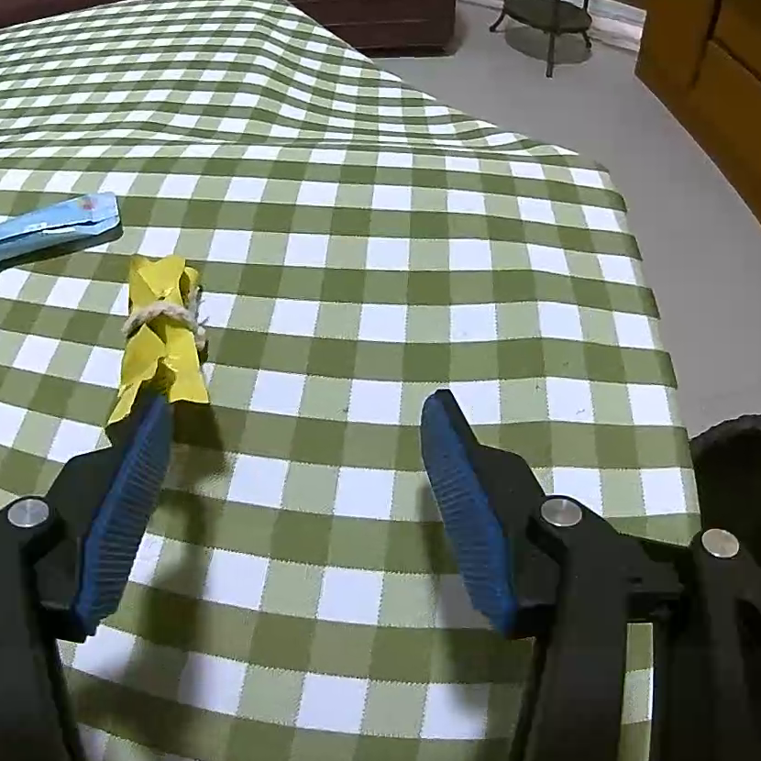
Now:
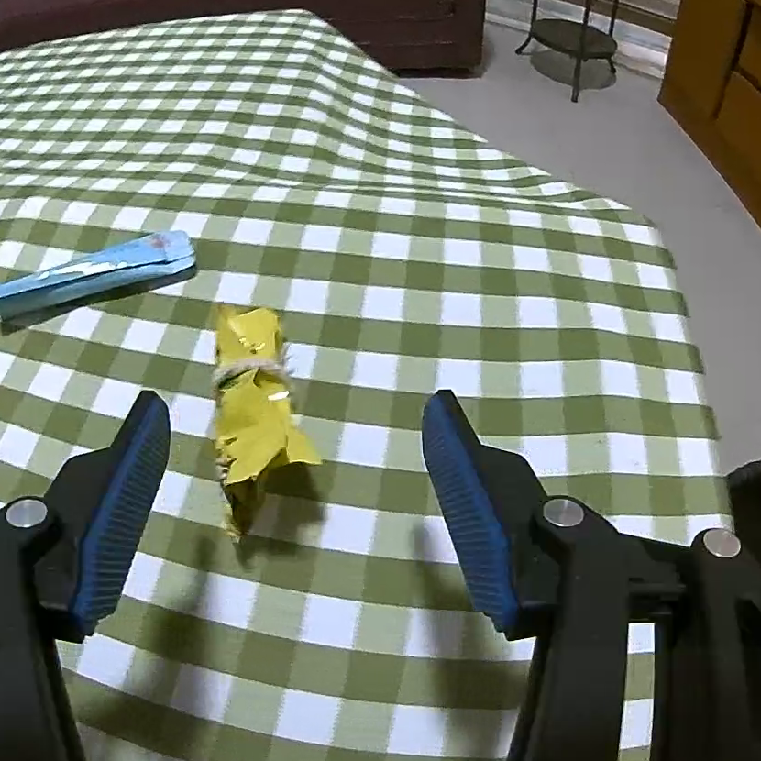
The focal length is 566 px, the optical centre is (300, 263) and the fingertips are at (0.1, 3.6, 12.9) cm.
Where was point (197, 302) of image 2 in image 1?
[119, 257]
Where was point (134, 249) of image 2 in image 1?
[62, 210]
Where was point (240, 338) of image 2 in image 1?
[149, 286]
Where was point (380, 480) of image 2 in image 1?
[294, 430]
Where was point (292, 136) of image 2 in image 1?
[233, 99]
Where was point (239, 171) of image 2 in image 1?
[176, 134]
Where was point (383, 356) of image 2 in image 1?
[303, 303]
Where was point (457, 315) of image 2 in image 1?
[384, 260]
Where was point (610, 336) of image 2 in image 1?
[550, 278]
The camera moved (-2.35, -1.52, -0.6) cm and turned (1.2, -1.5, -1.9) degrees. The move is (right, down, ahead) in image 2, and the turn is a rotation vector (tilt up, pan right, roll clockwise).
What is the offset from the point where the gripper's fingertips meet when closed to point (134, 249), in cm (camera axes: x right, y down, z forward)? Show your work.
Match in image 1: (62, 210)
Lens distortion: too large to triangulate
Estimated depth: about 22.6 cm
Right of the camera: about -6.8 cm
Down from the camera: about -0.5 cm
From the fingertips = (right, down, depth) - fingertips = (-6.8, -0.5, 22.6) - (0.1, 3.6, 12.9) = (-6.9, -4.1, 9.7) cm
Between the fingers? no
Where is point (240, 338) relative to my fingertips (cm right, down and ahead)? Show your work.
Match in image 1: (149, 286)
Lens distortion: small
Without the rotation = (149, 286) rotated by (-1.2, 1.5, 1.9) degrees = (164, 293)
Parallax in x = 164 - 240 = -76 px
Pixels from centre = 164 - 300 = -136 px
Depth = (focal length * move right - pixels from centre * move ahead) / parallax = (566 * (-2.35) - (-136) * (-0.6)) / (-76) = (-1330.1 - 81.6) / (-76) = -1411.7 / (-76) = 18.6 cm
Right of the camera = (x - centre x) * depth / focal length = (240 - 300) * 18.6 / 566 = -2.0 cm
Down from the camera = (y - centre y) * depth / focal length = (338 - 263) * 18.6 / 566 = 2.5 cm
From the fingertips = (right, down, depth) - fingertips = (-2.0, 2.5, 18.6) - (0.1, 3.6, 12.9) = (-2.1, -1.1, 5.7) cm
Between the fingers? no
